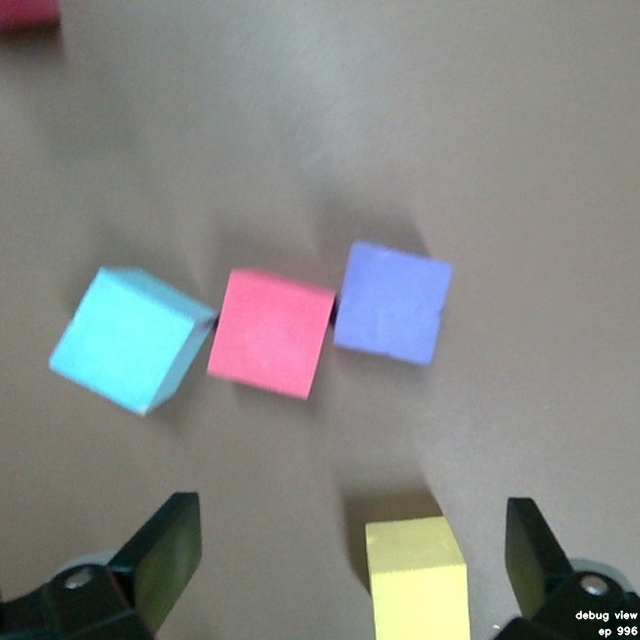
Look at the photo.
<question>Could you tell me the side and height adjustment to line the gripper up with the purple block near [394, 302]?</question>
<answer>Go 1.5 centimeters right and 6.5 centimeters up.</answer>
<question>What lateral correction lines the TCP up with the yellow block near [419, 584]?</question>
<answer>Best guess: 3.0 centimeters right.</answer>
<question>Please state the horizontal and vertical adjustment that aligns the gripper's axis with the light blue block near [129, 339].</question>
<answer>Slide 13.3 centimeters left and 4.4 centimeters up.</answer>
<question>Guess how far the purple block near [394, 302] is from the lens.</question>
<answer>Around 29.9 centimeters.</answer>
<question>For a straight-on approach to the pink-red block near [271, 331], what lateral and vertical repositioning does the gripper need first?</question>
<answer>I'd say 5.5 centimeters left and 4.8 centimeters up.</answer>
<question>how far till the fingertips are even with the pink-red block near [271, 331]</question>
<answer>Around 13.4 centimeters forward.</answer>
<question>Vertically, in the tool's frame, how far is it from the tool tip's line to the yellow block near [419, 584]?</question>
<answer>About 10.5 centimeters down.</answer>
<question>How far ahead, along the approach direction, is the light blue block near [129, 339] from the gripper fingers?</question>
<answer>Estimated 12.8 centimeters.</answer>
